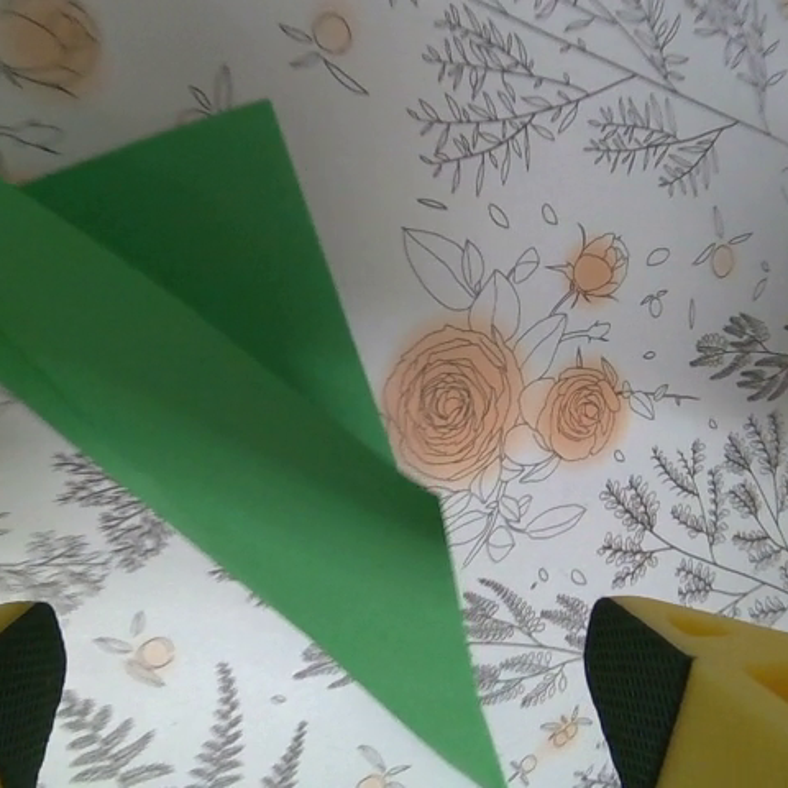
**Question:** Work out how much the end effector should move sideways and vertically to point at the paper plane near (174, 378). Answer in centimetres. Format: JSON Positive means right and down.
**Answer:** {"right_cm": -2.8, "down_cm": -2.2}

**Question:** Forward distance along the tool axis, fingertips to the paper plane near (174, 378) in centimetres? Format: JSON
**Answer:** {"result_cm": 4.1}

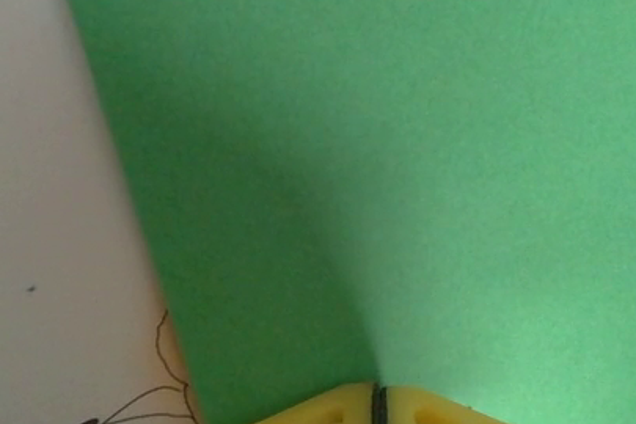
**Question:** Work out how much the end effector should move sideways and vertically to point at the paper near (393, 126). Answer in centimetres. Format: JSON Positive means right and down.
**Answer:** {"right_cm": 0.2, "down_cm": -4.3}

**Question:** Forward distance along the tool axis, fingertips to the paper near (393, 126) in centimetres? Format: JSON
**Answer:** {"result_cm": 1.1}

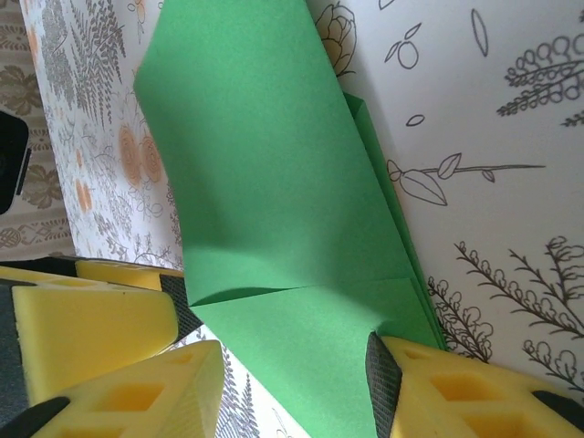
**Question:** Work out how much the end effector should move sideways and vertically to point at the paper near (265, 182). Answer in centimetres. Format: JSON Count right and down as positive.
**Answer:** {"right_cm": -1.0, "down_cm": -3.6}

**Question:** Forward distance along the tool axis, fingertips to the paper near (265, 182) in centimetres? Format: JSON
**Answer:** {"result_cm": 3.3}

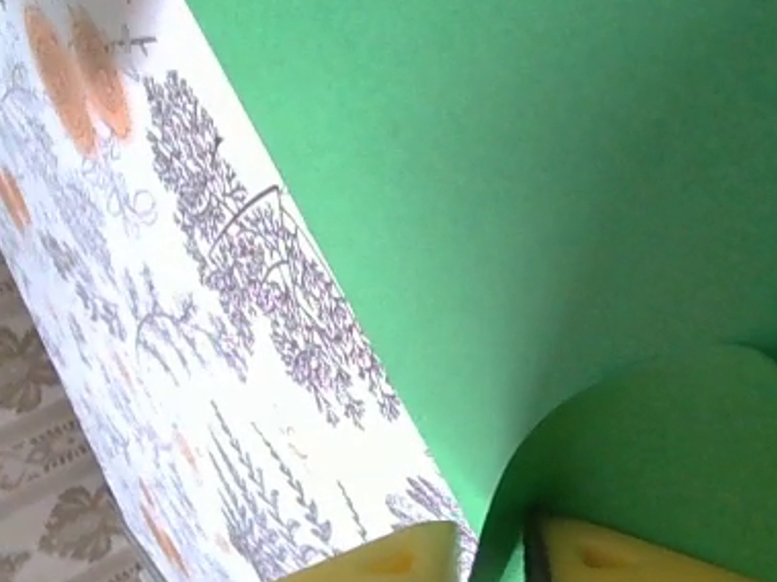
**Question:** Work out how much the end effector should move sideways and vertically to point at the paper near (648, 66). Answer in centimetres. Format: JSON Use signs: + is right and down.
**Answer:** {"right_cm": 1.0, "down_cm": -5.9}

